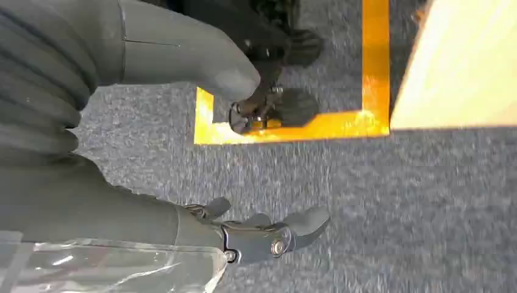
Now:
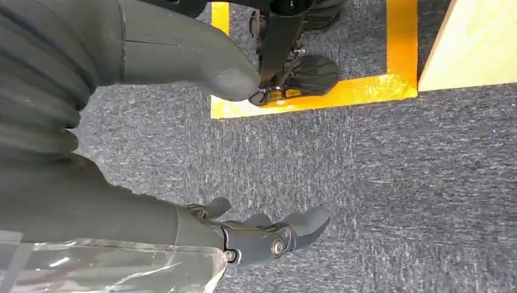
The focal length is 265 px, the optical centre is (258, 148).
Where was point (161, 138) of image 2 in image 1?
[143, 160]
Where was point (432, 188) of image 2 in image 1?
[403, 222]
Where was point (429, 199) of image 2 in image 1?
[400, 233]
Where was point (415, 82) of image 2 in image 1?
[387, 121]
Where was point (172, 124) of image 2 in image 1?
[155, 147]
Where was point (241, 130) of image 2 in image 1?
[223, 156]
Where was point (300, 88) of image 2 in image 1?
[280, 120]
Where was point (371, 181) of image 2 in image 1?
[346, 213]
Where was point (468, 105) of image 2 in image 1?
[434, 145]
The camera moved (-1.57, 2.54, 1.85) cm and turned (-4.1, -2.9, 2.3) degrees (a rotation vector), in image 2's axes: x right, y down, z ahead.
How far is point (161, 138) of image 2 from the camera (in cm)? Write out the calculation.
Match in image 1: (143, 160)
Lens distortion: small
Corrected for the turn = (143, 160) rotated by (4.1, 2.9, -2.3) degrees = (159, 145)
Parallax in y = 145 - 138 = 7 px, too small to triangulate
Estimated depth ≈ 87.8 cm
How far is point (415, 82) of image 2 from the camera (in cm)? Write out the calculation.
Match in image 1: (387, 121)
Lens distortion: small
Corrected for the turn = (387, 121) rotated by (4.1, 2.9, -2.3) degrees = (404, 95)
Parallax in y = 95 - 82 = 13 px
Pixels from centre = 95 - 148 = -53 px
Depth = (focal length × move down - pixels from centre × move ahead) / parallax = (265 × 2.54 - (-53) × 1.85) / 13 = (673.1 - (-98.05)) / 13 = 771.15 / 13 = 59.3 cm
